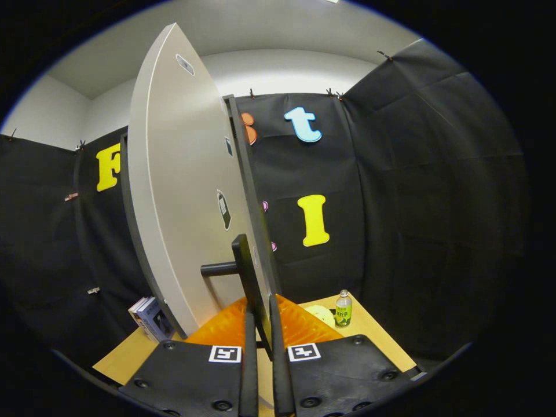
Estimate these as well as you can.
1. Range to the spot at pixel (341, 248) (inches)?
35.1 in
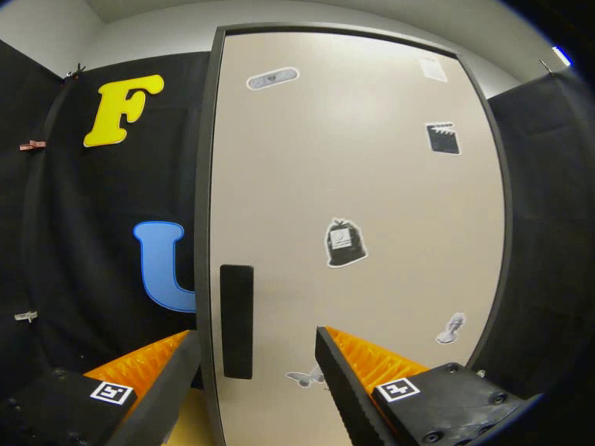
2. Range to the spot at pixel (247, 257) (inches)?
10.7 in
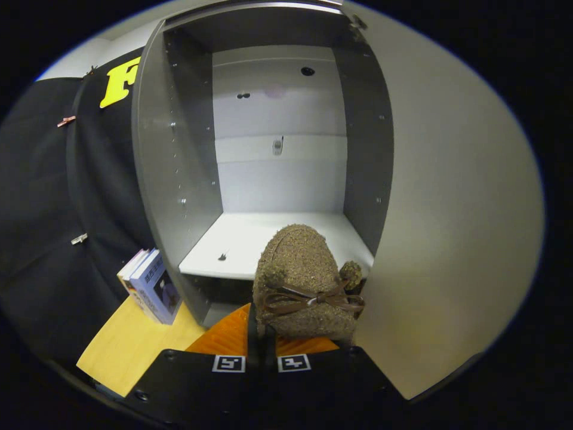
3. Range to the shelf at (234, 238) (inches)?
15.2 in
